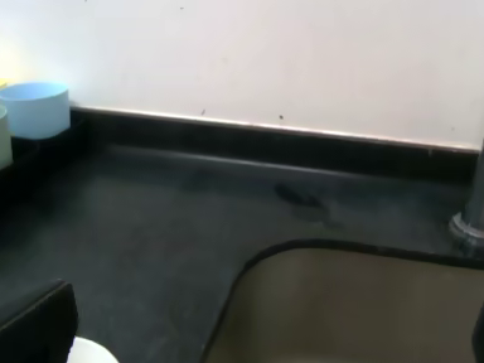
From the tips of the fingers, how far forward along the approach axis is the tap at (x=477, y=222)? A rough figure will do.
Still 25 centimetres.
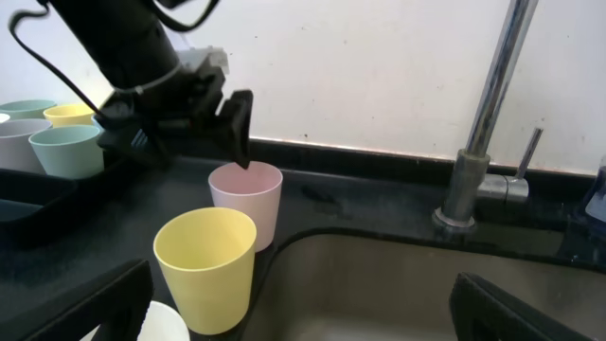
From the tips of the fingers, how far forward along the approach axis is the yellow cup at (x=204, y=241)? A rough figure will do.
Still 14 centimetres.
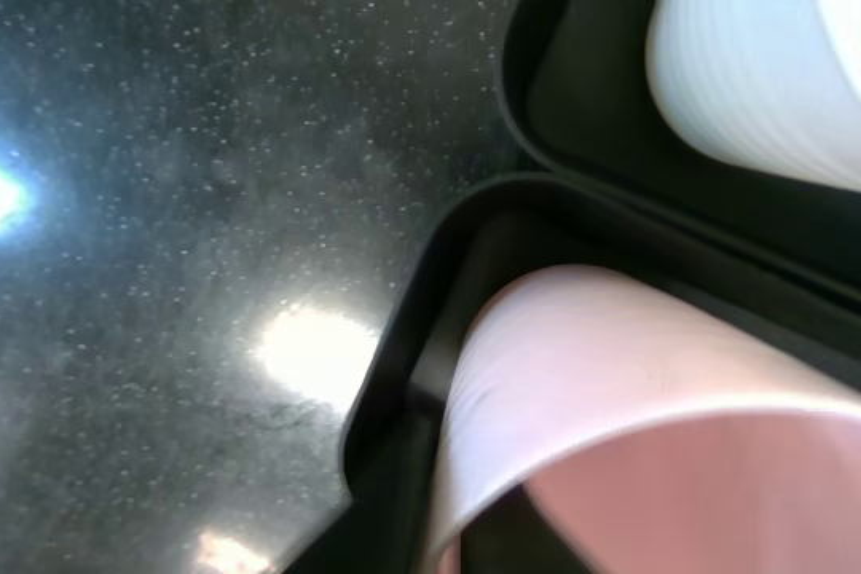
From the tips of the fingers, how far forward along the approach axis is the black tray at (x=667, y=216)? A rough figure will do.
Still 6 centimetres.
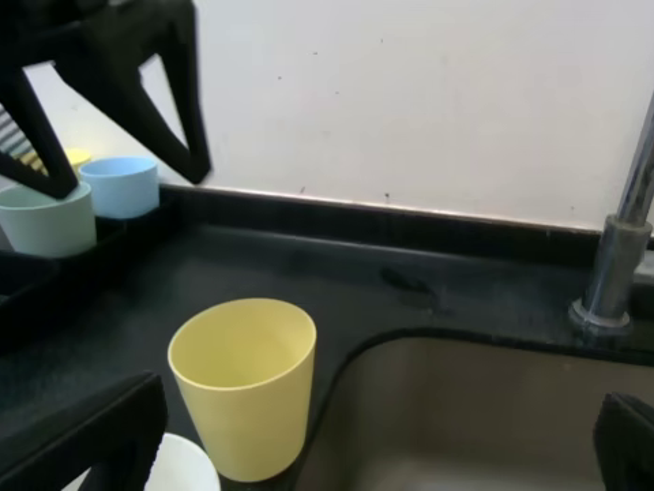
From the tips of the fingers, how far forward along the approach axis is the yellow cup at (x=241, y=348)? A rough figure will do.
Still 14 centimetres.
